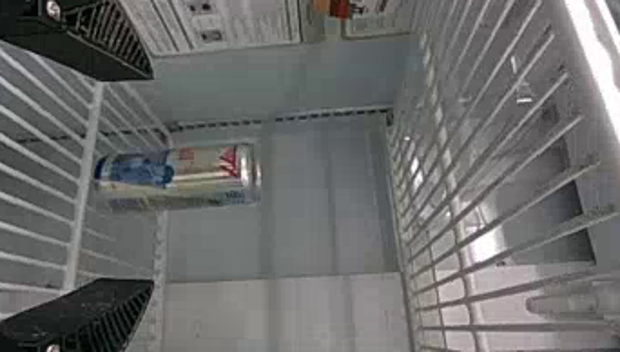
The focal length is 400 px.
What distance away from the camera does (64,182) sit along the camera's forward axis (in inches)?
19.16

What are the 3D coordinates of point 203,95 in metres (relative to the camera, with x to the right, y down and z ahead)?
(-0.117, -0.089, 0.429)

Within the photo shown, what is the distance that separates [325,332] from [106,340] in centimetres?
31.5

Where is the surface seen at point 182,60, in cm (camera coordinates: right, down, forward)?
(-12.4, -11.2, 37.6)

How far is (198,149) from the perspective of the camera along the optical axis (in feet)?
1.059

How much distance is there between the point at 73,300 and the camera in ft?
0.457

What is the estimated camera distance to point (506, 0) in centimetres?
17.1

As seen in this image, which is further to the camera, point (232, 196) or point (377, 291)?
point (377, 291)

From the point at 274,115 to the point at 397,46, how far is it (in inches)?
6.65

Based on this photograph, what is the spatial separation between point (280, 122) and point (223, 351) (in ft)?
0.887

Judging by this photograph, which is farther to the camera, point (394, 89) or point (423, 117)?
point (394, 89)

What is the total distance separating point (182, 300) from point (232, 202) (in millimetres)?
176

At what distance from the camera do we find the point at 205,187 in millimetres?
314

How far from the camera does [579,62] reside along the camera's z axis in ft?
0.410

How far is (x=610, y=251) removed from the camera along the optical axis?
1.305 feet

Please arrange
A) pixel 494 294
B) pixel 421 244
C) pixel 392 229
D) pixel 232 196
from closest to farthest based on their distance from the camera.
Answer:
pixel 494 294 < pixel 232 196 < pixel 421 244 < pixel 392 229

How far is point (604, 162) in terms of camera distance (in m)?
0.118

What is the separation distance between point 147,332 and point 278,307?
14.2 cm

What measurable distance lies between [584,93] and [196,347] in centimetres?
41.2

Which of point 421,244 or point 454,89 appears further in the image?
point 421,244

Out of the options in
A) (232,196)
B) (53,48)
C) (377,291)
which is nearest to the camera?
(53,48)

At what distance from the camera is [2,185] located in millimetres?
487

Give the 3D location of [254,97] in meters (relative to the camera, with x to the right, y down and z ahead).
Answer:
(-0.062, -0.089, 0.441)
